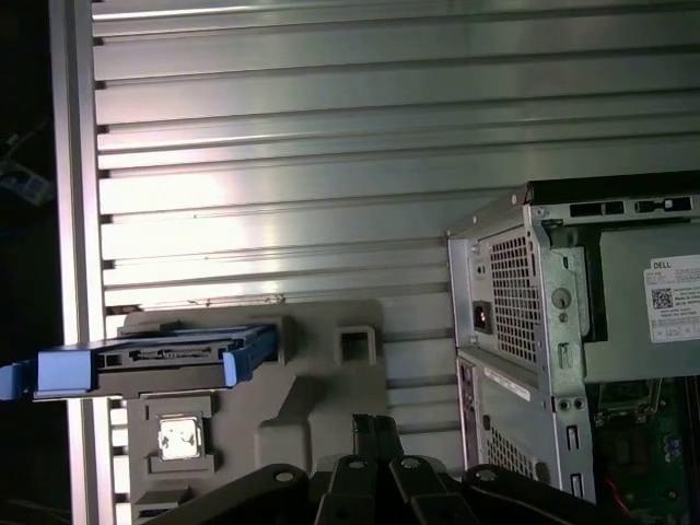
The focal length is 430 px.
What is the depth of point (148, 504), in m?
0.33
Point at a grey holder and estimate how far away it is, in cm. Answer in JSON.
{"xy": [318, 383], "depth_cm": 36.4}
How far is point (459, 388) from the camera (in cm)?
36.8
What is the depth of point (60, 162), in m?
0.37
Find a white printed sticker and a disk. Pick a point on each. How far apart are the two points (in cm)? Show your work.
White printed sticker: at (673, 296), depth ≈ 21.7 cm
Disk: at (152, 360), depth ≈ 21.5 cm
Gap in the image plane ≈ 26.5 cm
Depth gap = 21.7 - 21.5 = 0.2 cm
Distance = √(gap in the image plane² + depth gap²) = √(26.5² + 0.2²) = 26.5 cm
